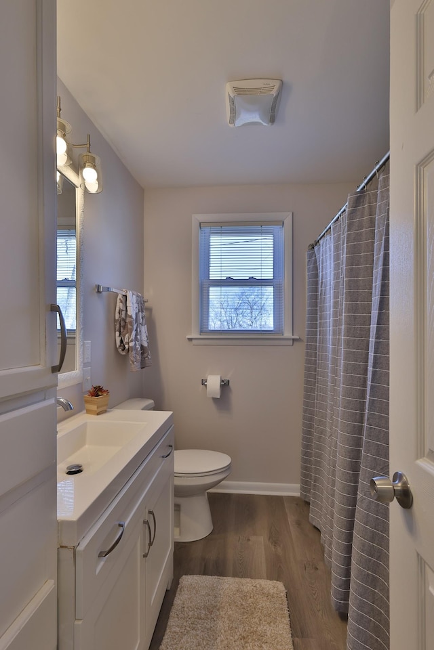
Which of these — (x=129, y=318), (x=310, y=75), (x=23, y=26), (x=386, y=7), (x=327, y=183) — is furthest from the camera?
(x=327, y=183)

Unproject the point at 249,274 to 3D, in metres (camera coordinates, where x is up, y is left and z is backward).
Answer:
(0.40, -0.26, -2.68)

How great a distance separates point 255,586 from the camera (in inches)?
66.4

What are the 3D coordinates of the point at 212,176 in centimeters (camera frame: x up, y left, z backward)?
(109, 3, -250)

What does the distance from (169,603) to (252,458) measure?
1201 millimetres

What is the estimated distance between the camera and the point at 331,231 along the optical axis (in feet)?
6.48

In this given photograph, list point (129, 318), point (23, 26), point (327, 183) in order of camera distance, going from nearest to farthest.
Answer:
point (23, 26) < point (129, 318) < point (327, 183)

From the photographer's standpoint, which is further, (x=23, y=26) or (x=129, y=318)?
(x=129, y=318)

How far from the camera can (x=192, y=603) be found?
5.14 feet

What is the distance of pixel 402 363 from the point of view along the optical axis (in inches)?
28.0

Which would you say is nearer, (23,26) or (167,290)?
(23,26)

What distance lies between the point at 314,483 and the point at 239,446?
64 cm

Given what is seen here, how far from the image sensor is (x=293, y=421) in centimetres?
261

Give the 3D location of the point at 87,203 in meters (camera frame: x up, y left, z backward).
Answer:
(0.63, 0.67, -1.76)

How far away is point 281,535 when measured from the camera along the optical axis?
6.91 feet

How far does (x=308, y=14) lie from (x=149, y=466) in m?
1.76

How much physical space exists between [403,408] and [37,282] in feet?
2.57

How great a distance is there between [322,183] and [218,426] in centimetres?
203

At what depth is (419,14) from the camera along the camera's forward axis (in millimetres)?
645

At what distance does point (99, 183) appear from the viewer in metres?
1.60

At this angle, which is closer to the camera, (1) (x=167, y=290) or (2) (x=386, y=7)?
(2) (x=386, y=7)

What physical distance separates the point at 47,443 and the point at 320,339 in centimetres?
183

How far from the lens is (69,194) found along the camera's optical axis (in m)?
1.61
